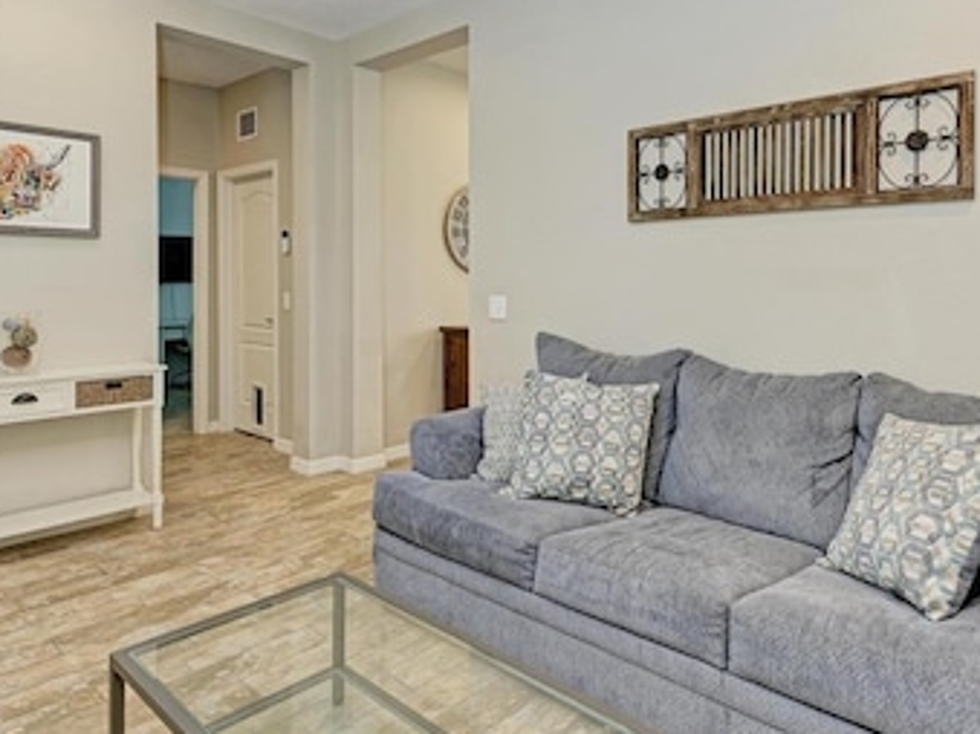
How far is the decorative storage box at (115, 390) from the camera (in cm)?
349.6
